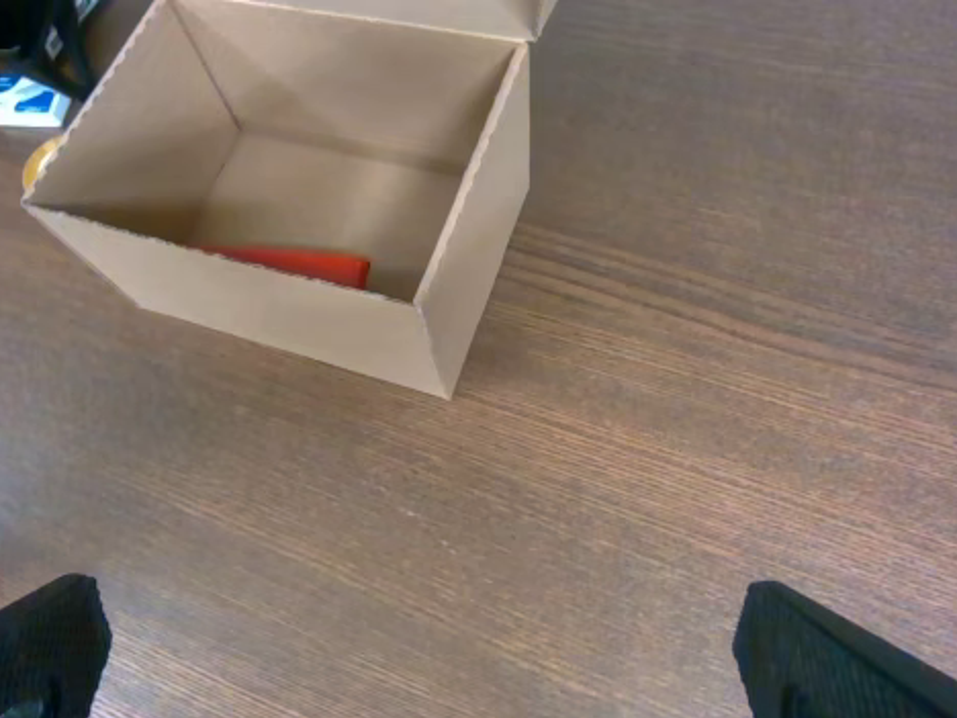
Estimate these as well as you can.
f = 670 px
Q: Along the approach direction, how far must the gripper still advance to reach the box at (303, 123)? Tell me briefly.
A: Roughly 35.4 cm.
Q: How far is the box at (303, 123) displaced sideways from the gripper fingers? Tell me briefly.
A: Should be 7.5 cm to the left.
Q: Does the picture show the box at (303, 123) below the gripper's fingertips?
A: No.
